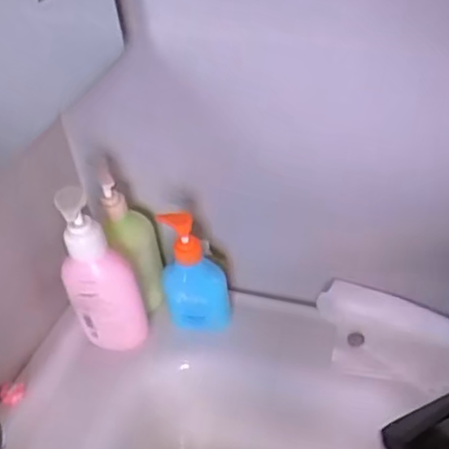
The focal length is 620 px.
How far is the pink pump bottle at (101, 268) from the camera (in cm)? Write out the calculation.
Edge pixels: (65, 186), (125, 350)
True span ~ 19.2 cm
Span in pixels = sqrt((125 - 65)**2 + (350 - 186)**2) = 175 px
Depth = focal length * true span / span in pixels = 620 * 19.2 / 175 = 68.0 cm
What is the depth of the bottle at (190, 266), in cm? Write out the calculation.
Edge pixels: (185, 211), (201, 330)
True span ~ 14.1 cm
Span in pixels = sqrt((201 - 185)**2 + (330 - 211)**2) = 120 px
Depth = focal length * true span / span in pixels = 620 * 14.1 / 120 = 72.8 cm
